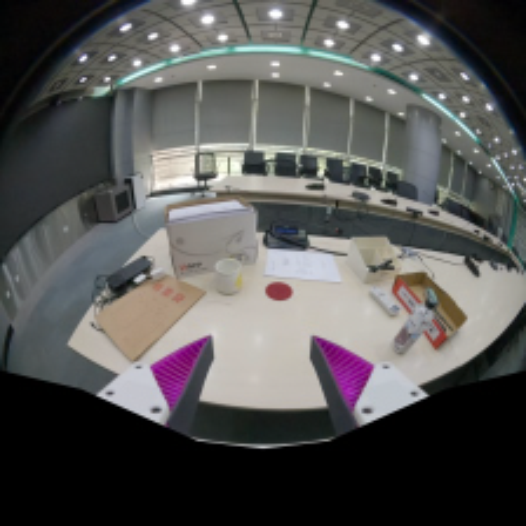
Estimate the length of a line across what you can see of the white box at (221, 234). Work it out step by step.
Actual size ~ 29.5 cm
Edge pixels: (170, 242), (254, 229)
Size in the image = sqrt((254 - 170)**2 + (242 - 229)**2) = 85 px
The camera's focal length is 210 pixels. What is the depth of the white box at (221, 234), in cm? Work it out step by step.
Depth = focal length * actual size / size in the image = 210 * 29.5 / 85 = 72.9 cm
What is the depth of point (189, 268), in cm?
70.5
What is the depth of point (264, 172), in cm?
444.2
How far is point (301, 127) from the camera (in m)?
4.418
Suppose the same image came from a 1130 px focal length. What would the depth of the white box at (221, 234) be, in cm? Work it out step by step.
Depth = focal length * actual size / size in the image = 1130 * 29.5 / 85 = 392.2 cm
